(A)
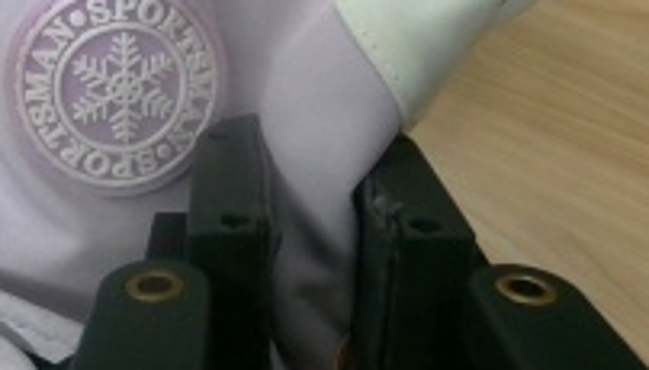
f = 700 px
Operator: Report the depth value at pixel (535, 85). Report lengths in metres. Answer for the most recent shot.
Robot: 0.313
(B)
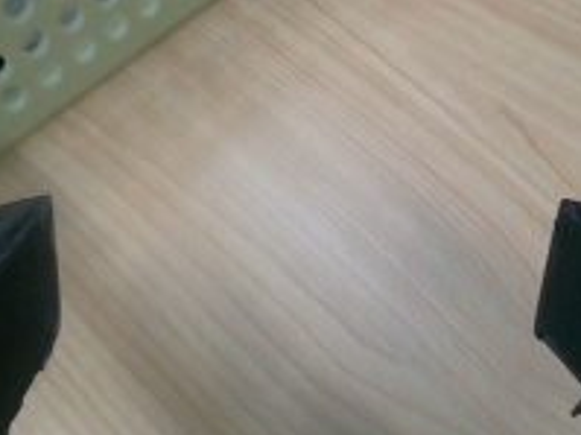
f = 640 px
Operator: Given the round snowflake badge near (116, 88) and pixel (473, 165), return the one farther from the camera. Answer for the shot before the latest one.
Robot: pixel (473, 165)
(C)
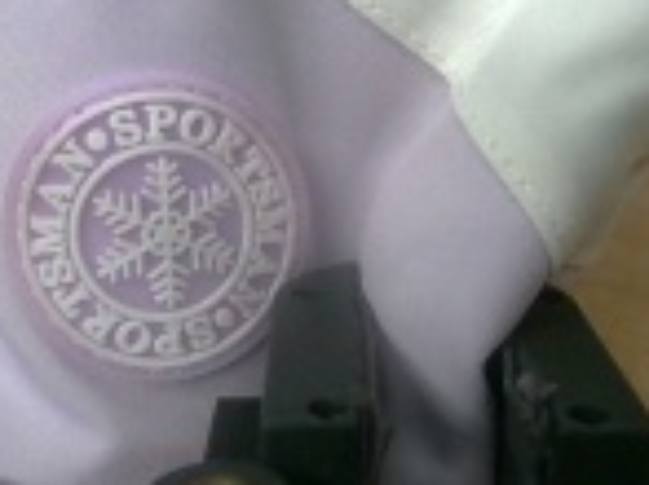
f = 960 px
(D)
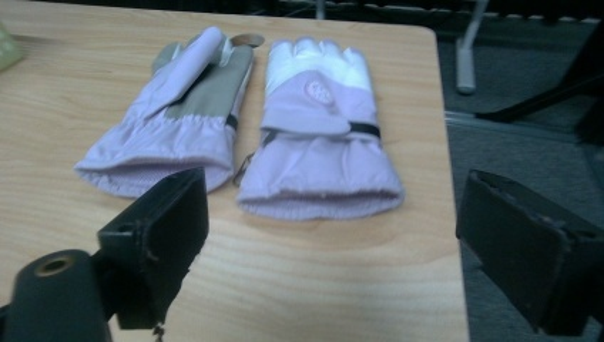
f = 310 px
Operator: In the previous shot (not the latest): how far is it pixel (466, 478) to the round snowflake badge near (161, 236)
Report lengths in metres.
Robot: 0.036
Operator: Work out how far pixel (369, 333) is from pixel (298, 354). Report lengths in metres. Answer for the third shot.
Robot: 0.012
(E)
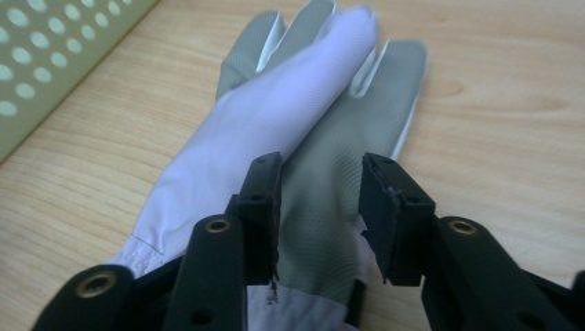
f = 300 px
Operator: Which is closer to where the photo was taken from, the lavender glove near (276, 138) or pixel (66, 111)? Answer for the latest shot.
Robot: lavender glove near (276, 138)
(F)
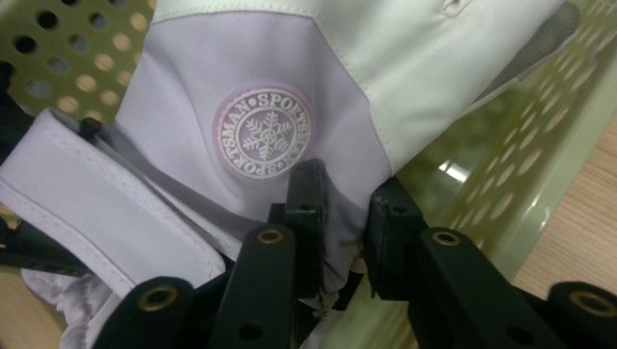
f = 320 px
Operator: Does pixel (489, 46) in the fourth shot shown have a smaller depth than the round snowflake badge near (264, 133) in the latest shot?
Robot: no
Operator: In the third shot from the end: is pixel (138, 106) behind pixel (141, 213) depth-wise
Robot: yes
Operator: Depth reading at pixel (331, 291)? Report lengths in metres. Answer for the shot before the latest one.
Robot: 0.092
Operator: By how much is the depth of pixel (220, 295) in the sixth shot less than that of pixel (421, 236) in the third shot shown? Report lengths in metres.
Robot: 0.029
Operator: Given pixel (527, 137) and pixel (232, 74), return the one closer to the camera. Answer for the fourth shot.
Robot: pixel (232, 74)
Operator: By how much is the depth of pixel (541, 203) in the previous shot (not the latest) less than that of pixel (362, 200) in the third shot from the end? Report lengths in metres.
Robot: 0.083
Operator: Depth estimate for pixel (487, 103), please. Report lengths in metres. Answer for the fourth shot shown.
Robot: 1.275
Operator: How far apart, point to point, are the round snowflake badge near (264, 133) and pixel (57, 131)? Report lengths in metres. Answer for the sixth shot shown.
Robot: 0.052
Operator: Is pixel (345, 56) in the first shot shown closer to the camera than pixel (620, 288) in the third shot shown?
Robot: yes
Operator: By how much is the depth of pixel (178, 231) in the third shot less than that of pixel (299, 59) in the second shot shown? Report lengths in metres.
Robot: 0.153
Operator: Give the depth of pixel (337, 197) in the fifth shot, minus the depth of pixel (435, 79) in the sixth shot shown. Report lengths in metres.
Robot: 0.025
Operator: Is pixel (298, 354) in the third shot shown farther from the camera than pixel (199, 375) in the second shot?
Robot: no
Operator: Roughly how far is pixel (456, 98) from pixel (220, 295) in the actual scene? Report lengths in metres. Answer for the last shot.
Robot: 0.073
